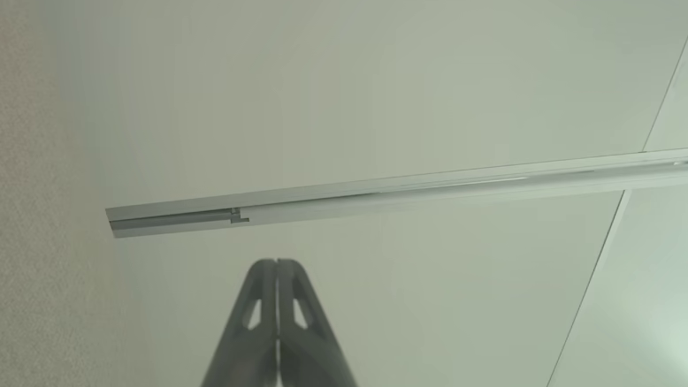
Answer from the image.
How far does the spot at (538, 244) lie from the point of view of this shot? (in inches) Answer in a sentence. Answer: In camera coordinates, the spot at (538, 244) has a depth of 35.2 in.
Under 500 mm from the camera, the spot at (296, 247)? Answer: No.
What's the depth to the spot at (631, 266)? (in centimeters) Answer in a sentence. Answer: The depth of the spot at (631, 266) is 95.3 cm.
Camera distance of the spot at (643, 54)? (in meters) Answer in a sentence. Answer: From where the picture was taken, the spot at (643, 54) is about 0.776 m away.
